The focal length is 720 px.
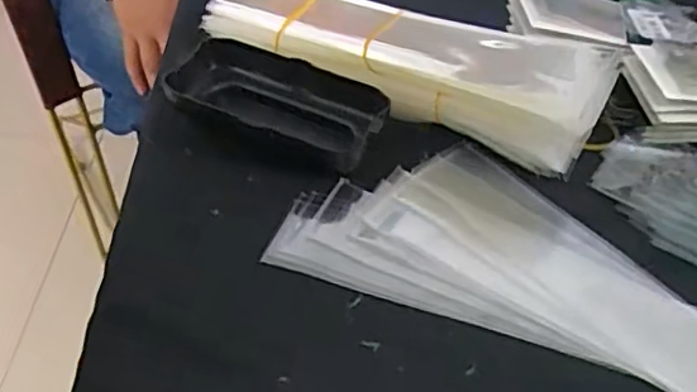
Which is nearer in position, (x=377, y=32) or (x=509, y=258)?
(x=509, y=258)

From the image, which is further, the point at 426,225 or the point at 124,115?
the point at 124,115

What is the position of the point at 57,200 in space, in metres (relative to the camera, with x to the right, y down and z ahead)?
(-0.644, 0.008, 1.650)

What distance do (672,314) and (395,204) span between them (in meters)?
0.132

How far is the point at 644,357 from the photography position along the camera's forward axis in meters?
0.294

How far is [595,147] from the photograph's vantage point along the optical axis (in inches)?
14.71

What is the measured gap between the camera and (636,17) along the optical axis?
41.0cm

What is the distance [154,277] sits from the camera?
32.2 cm

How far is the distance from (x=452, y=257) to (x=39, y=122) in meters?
1.471

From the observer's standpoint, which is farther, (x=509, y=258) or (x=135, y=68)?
(x=135, y=68)

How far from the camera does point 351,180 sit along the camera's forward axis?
35.0cm

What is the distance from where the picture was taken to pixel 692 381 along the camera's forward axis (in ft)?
0.940

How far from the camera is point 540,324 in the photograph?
0.306 meters

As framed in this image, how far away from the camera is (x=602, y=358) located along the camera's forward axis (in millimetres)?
297

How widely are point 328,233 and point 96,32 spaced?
0.531 m

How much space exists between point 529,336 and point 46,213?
1553mm

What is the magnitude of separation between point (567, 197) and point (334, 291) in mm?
126

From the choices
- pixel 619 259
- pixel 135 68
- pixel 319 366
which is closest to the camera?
pixel 319 366

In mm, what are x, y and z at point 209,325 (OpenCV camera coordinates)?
(-57, 53, 303)

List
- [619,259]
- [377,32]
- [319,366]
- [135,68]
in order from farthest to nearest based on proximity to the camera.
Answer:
[135,68] → [377,32] → [619,259] → [319,366]

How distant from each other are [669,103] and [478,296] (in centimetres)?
14.3

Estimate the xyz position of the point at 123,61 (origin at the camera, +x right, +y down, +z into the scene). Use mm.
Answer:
(-231, -139, 752)

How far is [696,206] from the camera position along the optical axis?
327mm
